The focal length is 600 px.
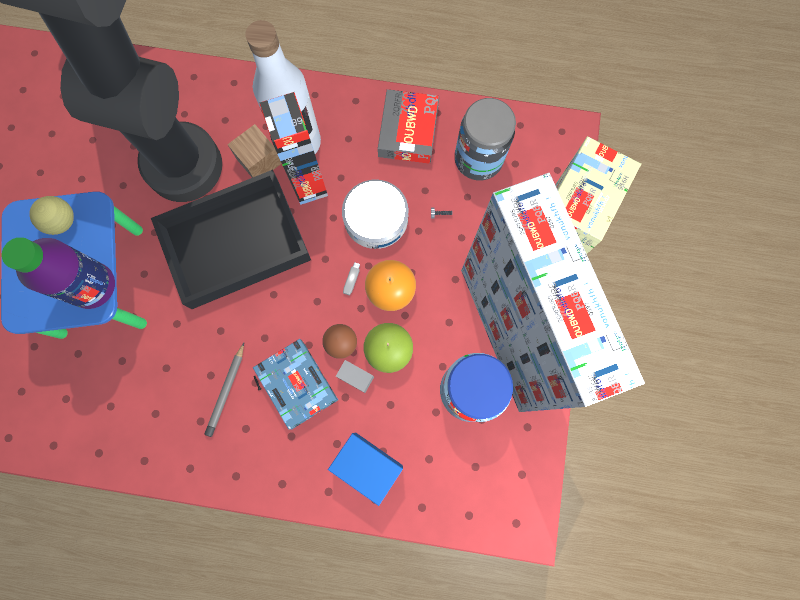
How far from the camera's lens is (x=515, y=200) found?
0.516 metres

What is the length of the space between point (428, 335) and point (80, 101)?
46.2 centimetres

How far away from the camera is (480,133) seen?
709 millimetres

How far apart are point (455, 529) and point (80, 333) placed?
0.529 m

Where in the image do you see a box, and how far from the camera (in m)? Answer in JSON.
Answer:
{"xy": [295, 384], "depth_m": 0.728}

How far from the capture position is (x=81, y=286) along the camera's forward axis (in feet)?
2.016

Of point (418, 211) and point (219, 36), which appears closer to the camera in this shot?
point (418, 211)

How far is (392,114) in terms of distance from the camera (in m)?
0.800

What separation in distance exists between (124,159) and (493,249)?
53.6 centimetres

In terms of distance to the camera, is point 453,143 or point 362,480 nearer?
point 362,480

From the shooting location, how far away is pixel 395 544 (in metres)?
1.514

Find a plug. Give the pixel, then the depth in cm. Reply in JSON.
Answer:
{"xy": [351, 279], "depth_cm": 77.4}

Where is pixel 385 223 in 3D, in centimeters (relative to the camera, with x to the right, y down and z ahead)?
(-1.8, -9.7, 76.2)

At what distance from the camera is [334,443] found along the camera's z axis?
0.742 m

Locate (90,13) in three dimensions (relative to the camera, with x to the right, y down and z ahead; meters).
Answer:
(-0.249, -0.231, 0.486)

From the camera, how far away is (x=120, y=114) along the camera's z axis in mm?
602

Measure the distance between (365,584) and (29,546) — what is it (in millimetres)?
848

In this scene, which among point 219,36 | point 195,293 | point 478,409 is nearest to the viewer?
point 478,409

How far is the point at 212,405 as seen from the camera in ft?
2.463
